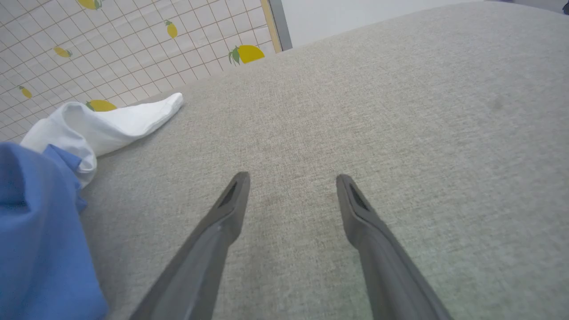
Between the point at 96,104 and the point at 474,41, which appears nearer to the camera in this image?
the point at 474,41

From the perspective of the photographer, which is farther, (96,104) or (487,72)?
(96,104)

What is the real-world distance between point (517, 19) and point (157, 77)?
34.79 inches

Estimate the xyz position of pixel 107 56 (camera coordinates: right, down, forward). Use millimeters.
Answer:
(-572, -333, 684)

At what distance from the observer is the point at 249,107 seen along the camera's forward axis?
7.45 inches

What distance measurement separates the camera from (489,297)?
0.067 meters

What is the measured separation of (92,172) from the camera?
6.50 inches

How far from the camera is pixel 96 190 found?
15.9 cm

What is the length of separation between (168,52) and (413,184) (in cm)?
82.9

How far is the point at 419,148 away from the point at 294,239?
0.081 m

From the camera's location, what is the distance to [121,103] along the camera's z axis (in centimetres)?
80.1

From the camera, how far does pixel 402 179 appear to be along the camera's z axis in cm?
10.5

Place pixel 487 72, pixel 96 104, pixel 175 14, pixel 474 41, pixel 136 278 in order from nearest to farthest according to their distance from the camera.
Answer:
1. pixel 136 278
2. pixel 487 72
3. pixel 474 41
4. pixel 175 14
5. pixel 96 104

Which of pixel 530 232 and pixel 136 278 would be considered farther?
pixel 136 278

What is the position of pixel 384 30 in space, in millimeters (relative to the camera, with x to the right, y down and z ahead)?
(114, -147, 247)

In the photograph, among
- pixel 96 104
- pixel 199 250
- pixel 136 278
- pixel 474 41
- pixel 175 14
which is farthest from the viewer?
pixel 96 104

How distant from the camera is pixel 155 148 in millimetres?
180

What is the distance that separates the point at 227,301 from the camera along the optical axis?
0.287ft

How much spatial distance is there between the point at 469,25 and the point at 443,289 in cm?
26.6

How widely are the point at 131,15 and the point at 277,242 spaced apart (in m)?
0.826

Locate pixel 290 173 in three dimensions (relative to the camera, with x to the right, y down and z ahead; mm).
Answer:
(3, 8, 125)

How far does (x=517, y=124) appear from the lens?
0.112m
